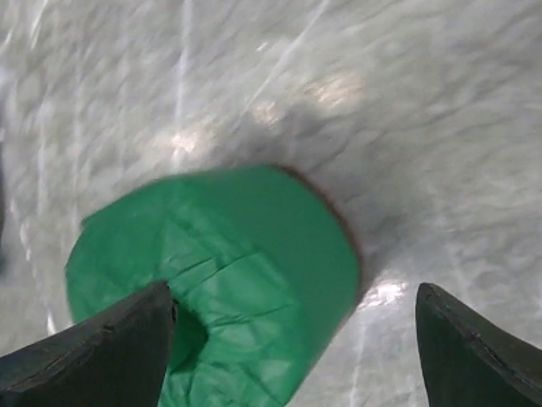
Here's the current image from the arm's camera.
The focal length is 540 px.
Query: How far from the camera would you say the spot at (491, 157) is?
[1] 0.068 m [2] 0.264 m [3] 0.134 m
Result: 2
Query: Report the depth value at the spot at (498, 77).
[1] 0.258 m [2] 0.434 m
Result: 1
Query: I need to know: is the spot at (164, 29) over 0.2 m from the camera?
[1] Yes [2] No
Result: 1
